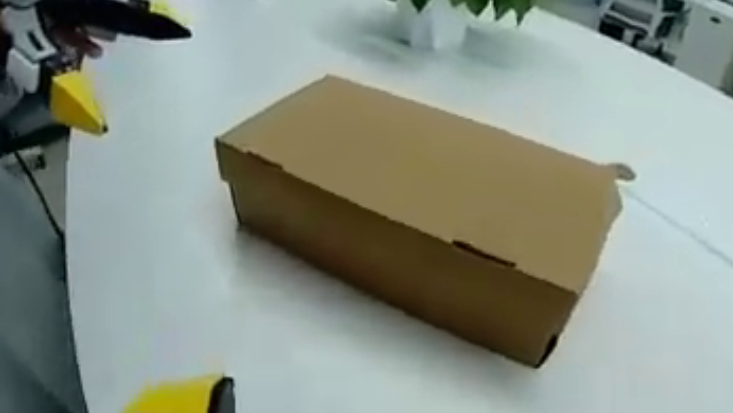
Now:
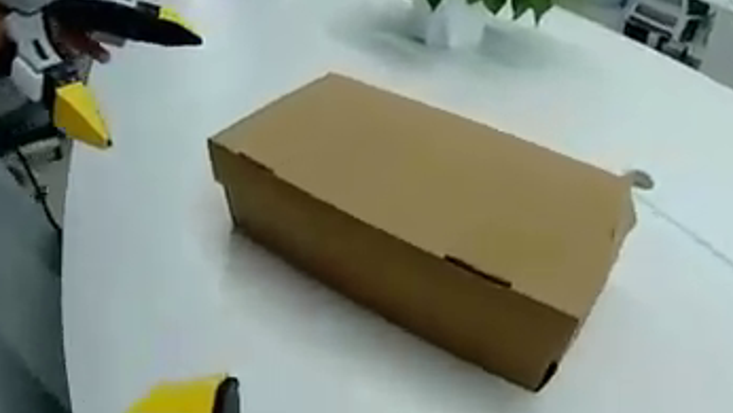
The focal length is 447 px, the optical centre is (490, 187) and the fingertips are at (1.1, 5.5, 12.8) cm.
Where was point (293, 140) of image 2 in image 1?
[298, 140]
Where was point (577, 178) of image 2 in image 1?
[567, 170]
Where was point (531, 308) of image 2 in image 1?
[535, 287]
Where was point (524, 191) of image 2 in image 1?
[519, 182]
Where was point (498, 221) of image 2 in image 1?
[498, 209]
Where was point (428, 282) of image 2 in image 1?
[435, 268]
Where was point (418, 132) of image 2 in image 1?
[418, 130]
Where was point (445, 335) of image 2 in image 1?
[450, 318]
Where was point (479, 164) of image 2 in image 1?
[477, 158]
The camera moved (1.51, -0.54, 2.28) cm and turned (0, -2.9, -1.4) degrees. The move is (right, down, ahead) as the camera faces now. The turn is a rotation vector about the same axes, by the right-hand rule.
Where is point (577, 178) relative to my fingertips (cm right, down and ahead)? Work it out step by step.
Same point in image 1: (567, 170)
Lens distortion: small
With the camera's turn undone = (567, 170) rotated by (0, 2.9, 1.4) degrees = (591, 172)
Parallax in x = 591 − 577 = 14 px
Pixels from centre = 591 − 490 = 101 px
Depth = (focal length × move right − pixels from centre × move ahead) ÷ parallax = (447 × 1.51 − 101 × 2.28) ÷ 14 = (674.97 − 230.28) ÷ 14 = 444.69 ÷ 14 = 31.8 cm
Right of the camera = (x − centre x) × depth ÷ focal length = (577 − 490) × 31.8 ÷ 447 = 6.2 cm
Down from the camera = (y − centre y) × depth ÷ focal length = (178 − 187) × 31.8 ÷ 447 = -0.6 cm
Offset = (right, down, depth) − fingertips = (6.2, -0.6, 31.8) − (1.1, 5.5, 12.8) = (5.1, -6.1, 19.0) cm
Between the fingers? no
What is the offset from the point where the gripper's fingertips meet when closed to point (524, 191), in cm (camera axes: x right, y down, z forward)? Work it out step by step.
Same point in image 1: (519, 182)
Lens distortion: small
With the camera's turn undone = (519, 182) rotated by (0, 2.9, 1.4) degrees = (542, 183)
Parallax in x = 542 − 524 = 18 px
Pixels from centre = 542 − 490 = 52 px
Depth = (focal length × move right − pixels from centre × move ahead) ÷ parallax = (447 × 1.51 − 52 × 2.28) ÷ 18 = (674.97 − 118.56) ÷ 18 = 556.41 ÷ 18 = 30.9 cm
Right of the camera = (x − centre x) × depth ÷ focal length = (524 − 490) × 30.9 ÷ 447 = 2.4 cm
Down from the camera = (y − centre y) × depth ÷ focal length = (191 − 187) × 30.9 ÷ 447 = 0.3 cm
Offset = (right, down, depth) − fingertips = (2.4, 0.3, 30.9) − (1.1, 5.5, 12.8) = (1.3, -5.2, 18.1) cm
Between the fingers? no
